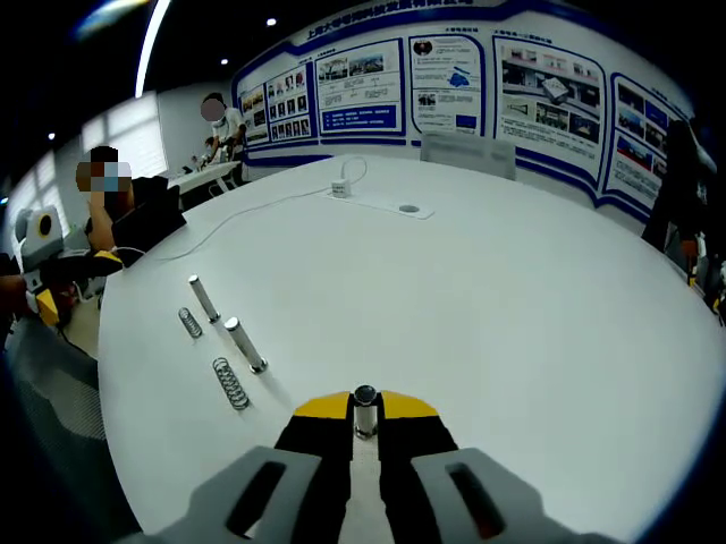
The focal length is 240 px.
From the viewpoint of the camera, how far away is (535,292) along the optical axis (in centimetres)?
24.3

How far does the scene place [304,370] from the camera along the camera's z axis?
18.4 cm

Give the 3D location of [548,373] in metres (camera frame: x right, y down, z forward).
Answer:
(0.164, 0.085, 0.158)

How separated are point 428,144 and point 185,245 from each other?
98.1 centimetres

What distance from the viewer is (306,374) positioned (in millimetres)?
181

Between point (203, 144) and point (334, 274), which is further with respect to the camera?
point (203, 144)

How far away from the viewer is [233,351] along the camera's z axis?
19.7 cm

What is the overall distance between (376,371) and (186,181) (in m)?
2.223

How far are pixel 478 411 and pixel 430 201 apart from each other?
44.3 centimetres

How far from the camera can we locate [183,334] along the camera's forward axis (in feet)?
0.691

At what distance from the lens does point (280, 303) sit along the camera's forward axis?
252mm

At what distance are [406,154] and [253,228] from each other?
210.5 cm

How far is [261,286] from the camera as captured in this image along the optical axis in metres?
0.277

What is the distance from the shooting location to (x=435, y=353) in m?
0.193

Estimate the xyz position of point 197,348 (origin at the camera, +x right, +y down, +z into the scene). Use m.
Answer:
(-0.178, 0.072, 0.197)

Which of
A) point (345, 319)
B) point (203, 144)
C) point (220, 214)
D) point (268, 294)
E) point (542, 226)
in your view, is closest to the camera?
point (345, 319)

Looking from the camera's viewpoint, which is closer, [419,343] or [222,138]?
[419,343]

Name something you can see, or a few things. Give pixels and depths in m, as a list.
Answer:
- end pin (364, 399): 0.109 m
